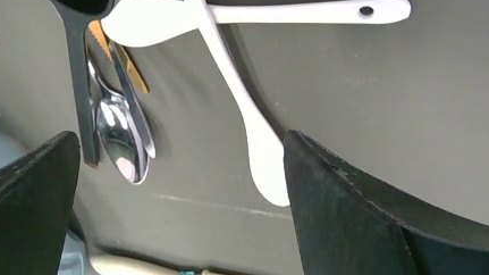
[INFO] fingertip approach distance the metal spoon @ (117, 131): 6 centimeters
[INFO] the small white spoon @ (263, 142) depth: 21 centimeters
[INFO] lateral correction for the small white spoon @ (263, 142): right
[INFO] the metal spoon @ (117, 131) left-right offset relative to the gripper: left: 4 centimeters
